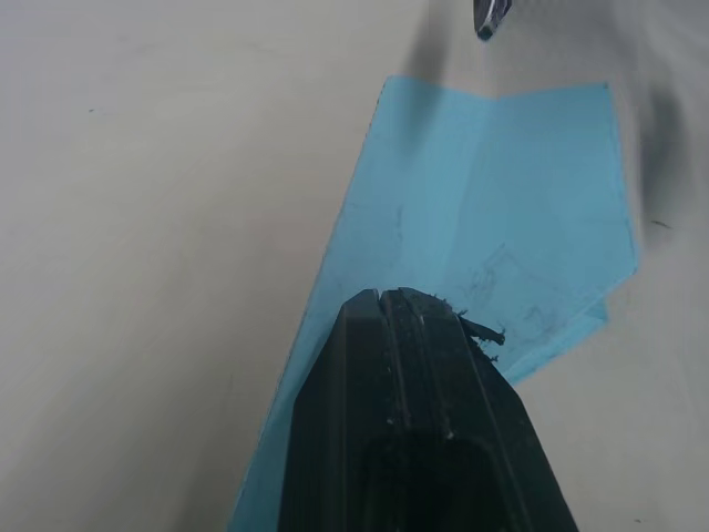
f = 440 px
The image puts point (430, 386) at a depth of 6.1 centimetres.
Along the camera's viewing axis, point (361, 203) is 11.0 centimetres out.
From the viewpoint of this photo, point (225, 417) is 8.2 centimetres away.
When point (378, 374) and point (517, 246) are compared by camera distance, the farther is point (517, 246).
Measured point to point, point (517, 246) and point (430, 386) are 6.3 centimetres apart.
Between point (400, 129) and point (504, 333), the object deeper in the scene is point (400, 129).
